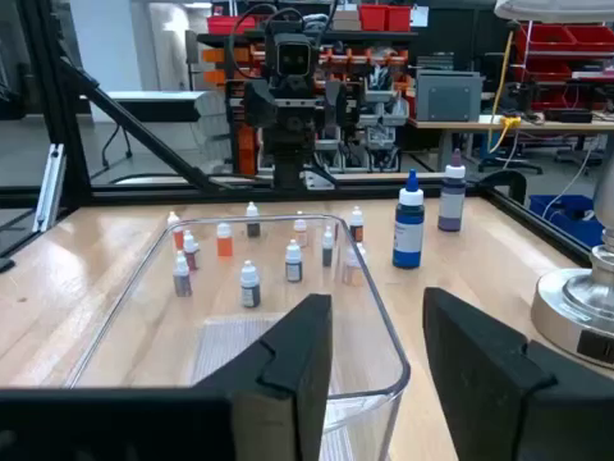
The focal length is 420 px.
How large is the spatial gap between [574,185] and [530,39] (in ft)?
5.998

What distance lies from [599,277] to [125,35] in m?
5.159

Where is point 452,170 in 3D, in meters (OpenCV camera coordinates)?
(0.205, -0.084, 0.568)

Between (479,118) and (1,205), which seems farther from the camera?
(479,118)

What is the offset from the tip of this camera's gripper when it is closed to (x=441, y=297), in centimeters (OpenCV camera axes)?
(1.2, -0.3, -1.3)

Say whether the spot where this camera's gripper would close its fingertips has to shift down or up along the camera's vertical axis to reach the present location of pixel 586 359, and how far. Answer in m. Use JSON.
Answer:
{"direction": "down", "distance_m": 0.089}

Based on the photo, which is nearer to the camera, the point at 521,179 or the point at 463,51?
the point at 521,179

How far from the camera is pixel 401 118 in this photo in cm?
214.4

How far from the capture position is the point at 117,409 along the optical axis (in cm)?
3.6

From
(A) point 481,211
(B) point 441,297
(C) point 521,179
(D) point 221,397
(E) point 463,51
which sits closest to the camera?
(D) point 221,397

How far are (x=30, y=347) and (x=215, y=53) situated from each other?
2511 mm

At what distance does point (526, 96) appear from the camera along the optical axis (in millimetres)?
2565

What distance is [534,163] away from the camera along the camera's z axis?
3784mm

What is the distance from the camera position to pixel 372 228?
0.614 metres

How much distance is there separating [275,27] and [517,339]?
23.81 inches

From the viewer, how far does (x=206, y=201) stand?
0.728 metres

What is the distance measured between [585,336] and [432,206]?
15.74 inches

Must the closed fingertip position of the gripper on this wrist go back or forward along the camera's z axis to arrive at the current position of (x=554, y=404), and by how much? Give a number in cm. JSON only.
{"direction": "back", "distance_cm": 5.7}

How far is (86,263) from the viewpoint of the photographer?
1.732 ft

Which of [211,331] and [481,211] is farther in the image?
[481,211]

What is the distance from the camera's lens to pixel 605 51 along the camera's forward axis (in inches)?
162.92

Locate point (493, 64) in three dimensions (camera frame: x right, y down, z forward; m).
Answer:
(1.905, -1.694, 4.073)

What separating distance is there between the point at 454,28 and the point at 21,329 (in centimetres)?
444.2

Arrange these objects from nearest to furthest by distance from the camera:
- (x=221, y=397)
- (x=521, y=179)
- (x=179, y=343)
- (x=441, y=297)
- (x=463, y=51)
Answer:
(x=221, y=397), (x=441, y=297), (x=179, y=343), (x=521, y=179), (x=463, y=51)

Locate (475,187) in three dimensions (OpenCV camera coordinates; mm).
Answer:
(312, -79, 742)

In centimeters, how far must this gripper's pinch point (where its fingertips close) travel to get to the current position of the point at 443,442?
21.0

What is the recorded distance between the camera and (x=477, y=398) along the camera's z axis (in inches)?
2.82
